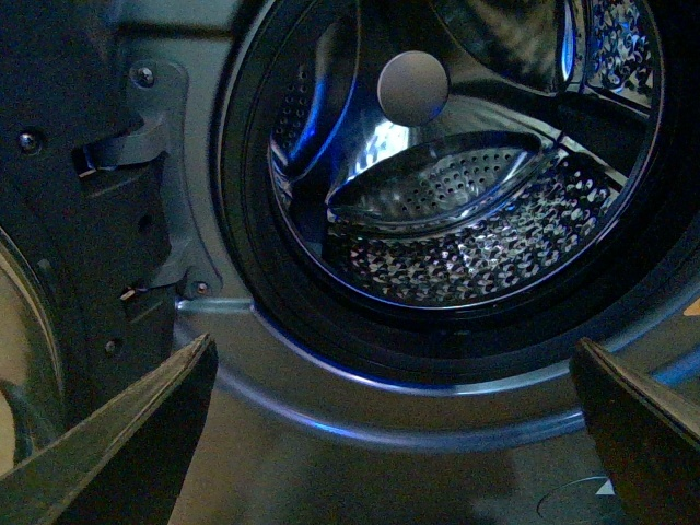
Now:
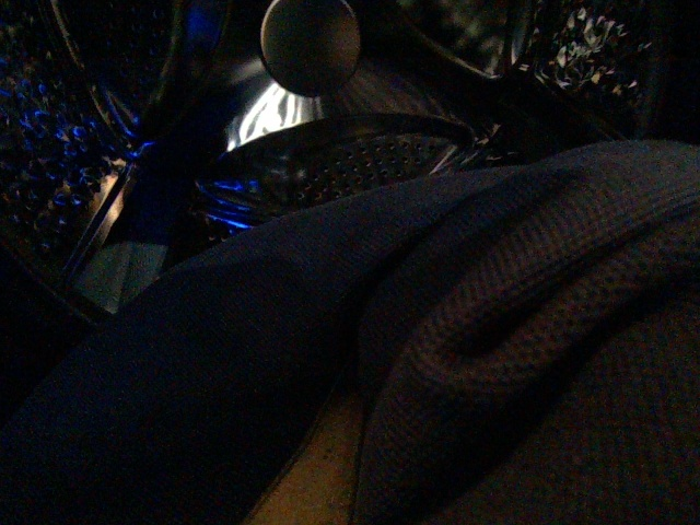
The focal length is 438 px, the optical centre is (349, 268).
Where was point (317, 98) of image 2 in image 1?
[418, 127]
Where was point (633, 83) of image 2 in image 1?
[661, 74]
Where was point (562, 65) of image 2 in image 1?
[605, 74]
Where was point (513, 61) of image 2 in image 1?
[565, 79]
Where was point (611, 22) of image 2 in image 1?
[636, 36]
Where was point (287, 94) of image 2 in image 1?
[396, 128]
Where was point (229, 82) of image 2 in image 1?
[353, 127]
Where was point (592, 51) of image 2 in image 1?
[626, 60]
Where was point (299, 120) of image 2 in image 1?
[405, 147]
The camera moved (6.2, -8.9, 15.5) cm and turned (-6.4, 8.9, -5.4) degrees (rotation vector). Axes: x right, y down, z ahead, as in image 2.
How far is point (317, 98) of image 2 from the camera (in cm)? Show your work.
In image 1: (418, 127)
Lens distortion: small
Corrected for the turn = (418, 127) rotated by (6.4, -8.9, 5.4) degrees = (367, 78)
Parallax in x = 367 − 317 = 50 px
Pixels from centre = 367 − 349 = 18 px
Depth = (focal length × move right − pixels from centre × move ahead) / parallax = (438 × 6.2 − 18 × 15.5) / 50 = (2715.6 − 279) / 50 = 2436.6 / 50 = 48.7 cm
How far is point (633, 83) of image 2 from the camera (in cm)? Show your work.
In image 1: (661, 74)
Lens distortion: small
Corrected for the turn = (661, 74) rotated by (6.4, -8.9, 5.4) degrees = (598, 61)
Parallax in x = 598 − 633 = -35 px
Pixels from centre = 598 − 349 = 249 px
Depth = (focal length × move right − pixels from centre × move ahead) / parallax = (438 × 6.2 − 249 × 15.5) / (-35) = (2715.6 − 3859.5) / (-35) = -1143.9 / (-35) = 32.7 cm
